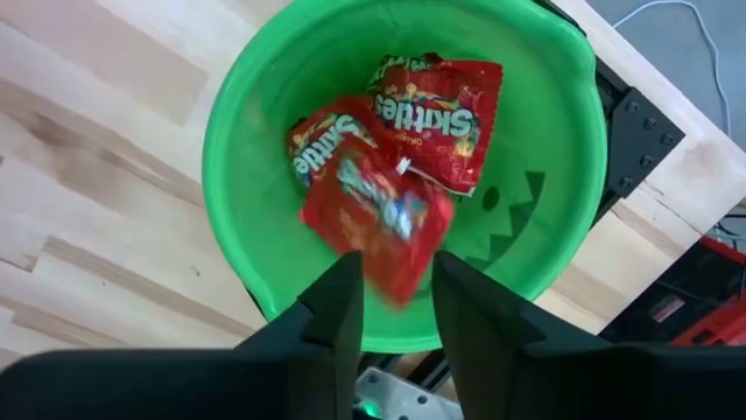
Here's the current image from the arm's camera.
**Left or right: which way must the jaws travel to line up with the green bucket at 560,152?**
Right

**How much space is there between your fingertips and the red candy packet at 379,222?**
About 9 cm

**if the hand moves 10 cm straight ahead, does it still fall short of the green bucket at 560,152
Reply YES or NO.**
NO

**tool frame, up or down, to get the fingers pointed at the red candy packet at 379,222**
Down

